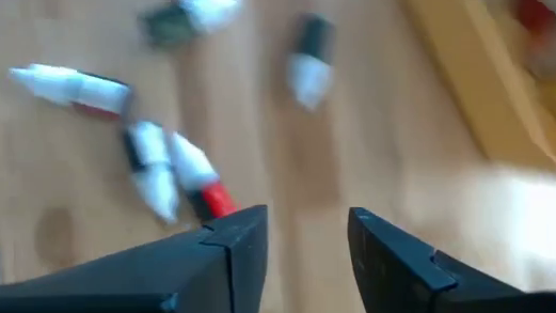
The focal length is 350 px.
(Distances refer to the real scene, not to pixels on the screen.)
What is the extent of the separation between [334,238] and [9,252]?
16.5cm

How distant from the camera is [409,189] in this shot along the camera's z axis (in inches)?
8.63

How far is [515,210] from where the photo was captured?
0.797 feet

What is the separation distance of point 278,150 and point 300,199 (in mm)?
31

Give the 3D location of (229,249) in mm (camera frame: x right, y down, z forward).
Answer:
(-9, 18, 68)

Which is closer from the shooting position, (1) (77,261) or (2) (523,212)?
(1) (77,261)

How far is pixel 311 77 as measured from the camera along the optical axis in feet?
0.612

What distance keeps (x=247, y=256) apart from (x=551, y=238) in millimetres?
276

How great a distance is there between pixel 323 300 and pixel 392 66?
14.9cm

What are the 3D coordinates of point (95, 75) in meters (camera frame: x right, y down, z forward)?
(-0.085, -0.038, 0.162)

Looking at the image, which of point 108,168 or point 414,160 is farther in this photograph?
point 414,160

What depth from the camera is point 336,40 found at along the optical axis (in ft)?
0.683

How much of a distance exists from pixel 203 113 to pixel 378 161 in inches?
4.28

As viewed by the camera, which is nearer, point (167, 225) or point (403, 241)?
point (403, 241)

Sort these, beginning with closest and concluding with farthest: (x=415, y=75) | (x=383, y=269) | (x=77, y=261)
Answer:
(x=383, y=269) < (x=77, y=261) < (x=415, y=75)

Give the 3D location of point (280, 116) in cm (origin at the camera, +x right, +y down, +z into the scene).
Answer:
(0.1, -2.2, 19.8)

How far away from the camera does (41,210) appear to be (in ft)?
0.537

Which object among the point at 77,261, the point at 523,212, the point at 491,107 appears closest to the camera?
the point at 77,261

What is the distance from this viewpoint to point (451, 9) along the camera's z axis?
191 mm

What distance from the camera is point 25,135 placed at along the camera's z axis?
0.535 feet

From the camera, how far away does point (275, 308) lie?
0.193 metres

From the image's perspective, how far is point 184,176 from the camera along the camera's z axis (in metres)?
0.174

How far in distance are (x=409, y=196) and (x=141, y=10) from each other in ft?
0.617
